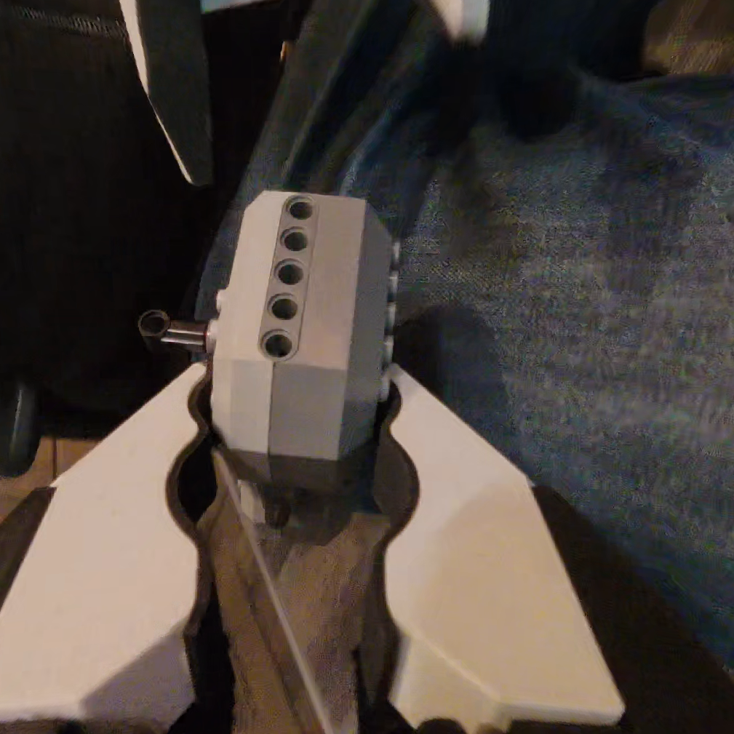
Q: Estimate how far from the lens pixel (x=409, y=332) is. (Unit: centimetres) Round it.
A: 18 centimetres.
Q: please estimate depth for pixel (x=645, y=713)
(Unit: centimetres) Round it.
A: 6 centimetres.
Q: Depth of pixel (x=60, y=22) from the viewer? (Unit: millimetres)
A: 215 millimetres.
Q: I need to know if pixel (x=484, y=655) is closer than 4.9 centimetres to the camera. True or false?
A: False.
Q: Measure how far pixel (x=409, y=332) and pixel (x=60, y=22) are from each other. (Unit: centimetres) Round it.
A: 17 centimetres.
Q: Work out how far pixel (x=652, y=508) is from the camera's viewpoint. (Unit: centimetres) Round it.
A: 13 centimetres.
